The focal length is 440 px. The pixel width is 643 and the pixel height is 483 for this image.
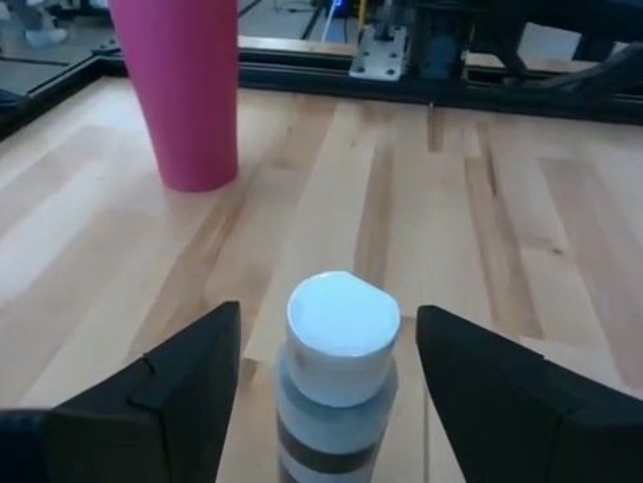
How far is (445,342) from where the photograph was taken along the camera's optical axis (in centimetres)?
9.2

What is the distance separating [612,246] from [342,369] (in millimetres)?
258

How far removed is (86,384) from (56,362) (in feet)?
0.070

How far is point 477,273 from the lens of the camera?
0.847ft

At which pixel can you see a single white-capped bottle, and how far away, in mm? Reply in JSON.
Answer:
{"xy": [342, 369], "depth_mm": 96}

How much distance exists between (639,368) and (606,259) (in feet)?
0.260

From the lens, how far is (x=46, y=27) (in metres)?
3.020

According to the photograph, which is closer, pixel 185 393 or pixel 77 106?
pixel 185 393

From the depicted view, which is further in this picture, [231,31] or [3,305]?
[231,31]

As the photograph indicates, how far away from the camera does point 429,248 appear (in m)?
0.272

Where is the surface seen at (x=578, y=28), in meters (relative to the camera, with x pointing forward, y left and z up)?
(0.618, -0.350, 0.291)

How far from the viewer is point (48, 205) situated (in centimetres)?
28.6

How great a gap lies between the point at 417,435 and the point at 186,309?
0.127 m

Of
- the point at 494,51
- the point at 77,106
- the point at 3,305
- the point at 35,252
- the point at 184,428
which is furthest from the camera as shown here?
the point at 494,51

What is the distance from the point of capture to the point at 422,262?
263mm

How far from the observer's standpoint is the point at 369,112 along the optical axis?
0.420m

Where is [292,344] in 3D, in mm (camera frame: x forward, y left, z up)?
(101, 7, -24)

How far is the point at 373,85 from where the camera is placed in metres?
0.434
